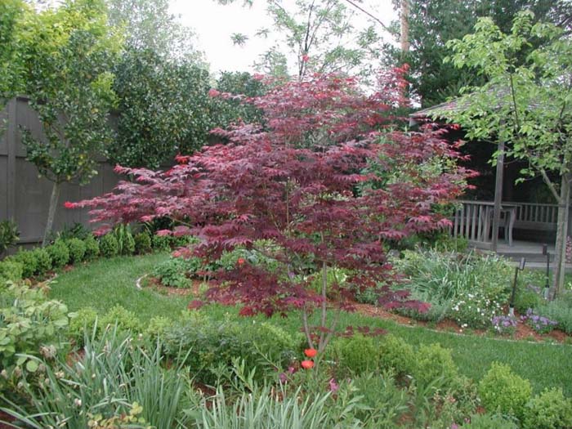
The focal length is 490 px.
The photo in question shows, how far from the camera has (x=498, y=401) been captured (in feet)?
10.4

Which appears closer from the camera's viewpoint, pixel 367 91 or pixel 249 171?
pixel 249 171

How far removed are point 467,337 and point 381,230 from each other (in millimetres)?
2362

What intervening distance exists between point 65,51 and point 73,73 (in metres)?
0.32

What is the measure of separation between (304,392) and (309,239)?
1.05 m

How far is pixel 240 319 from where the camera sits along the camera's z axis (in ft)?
16.8

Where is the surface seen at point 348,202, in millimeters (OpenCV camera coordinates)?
(456, -89, 3564)

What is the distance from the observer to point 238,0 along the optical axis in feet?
47.6

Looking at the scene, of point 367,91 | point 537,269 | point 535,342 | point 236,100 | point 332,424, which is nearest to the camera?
point 332,424

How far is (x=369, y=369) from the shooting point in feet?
11.7

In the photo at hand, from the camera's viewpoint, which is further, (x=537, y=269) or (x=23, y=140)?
(x=537, y=269)

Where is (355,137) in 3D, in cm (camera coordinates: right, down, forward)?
(57, -64, 407)

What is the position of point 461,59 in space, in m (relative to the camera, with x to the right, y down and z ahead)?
(2.22, -1.97, 6.20)

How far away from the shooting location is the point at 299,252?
355 cm

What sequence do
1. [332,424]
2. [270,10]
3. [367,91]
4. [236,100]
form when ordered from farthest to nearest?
1. [270,10]
2. [236,100]
3. [367,91]
4. [332,424]

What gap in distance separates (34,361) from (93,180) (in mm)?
6949

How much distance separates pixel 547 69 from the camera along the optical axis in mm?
5855

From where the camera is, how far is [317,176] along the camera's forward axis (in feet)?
10.9

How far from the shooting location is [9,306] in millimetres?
3277

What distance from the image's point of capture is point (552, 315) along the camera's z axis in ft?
18.4

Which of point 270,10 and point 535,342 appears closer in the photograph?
point 535,342

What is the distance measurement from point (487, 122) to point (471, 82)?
22.1ft

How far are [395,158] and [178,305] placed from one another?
322cm
